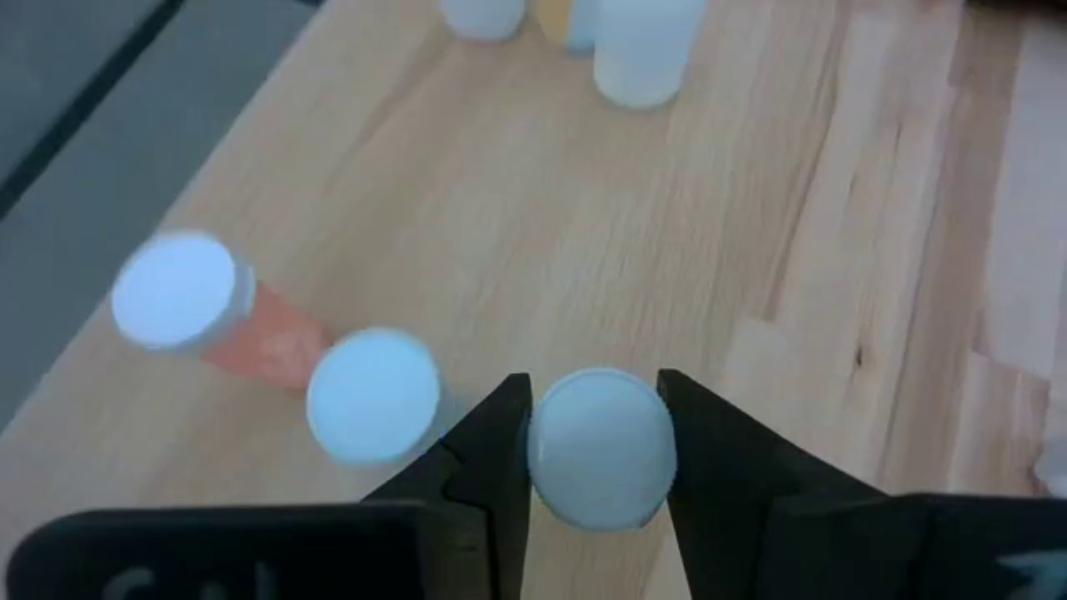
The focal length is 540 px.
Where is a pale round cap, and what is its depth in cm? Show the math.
Pixel: (602, 457)
Edges: (601, 369), (601, 529)
Size in the image = 529 - 369 = 160 px
True size ≈ 2.6 cm
Depth = focal length × true size / size in the image = 540 × 2.6 / 160 = 8.8 cm
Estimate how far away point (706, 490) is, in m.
0.08
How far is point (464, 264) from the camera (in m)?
0.18
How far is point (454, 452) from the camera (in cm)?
7.2
